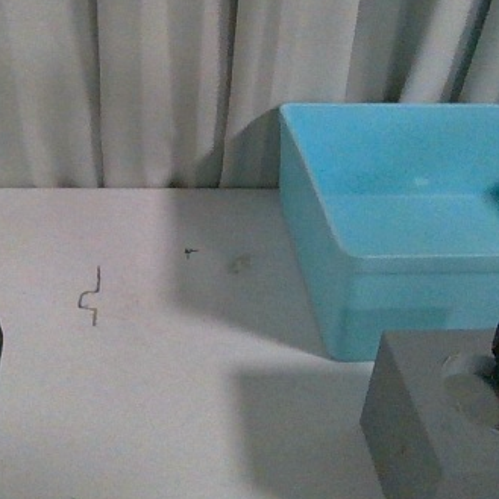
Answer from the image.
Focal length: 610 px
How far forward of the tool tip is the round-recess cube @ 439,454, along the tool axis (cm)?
approximately 10.3 cm
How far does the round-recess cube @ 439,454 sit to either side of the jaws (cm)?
right: 11.2 cm
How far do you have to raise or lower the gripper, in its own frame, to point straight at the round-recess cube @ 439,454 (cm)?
down: 17.7 cm
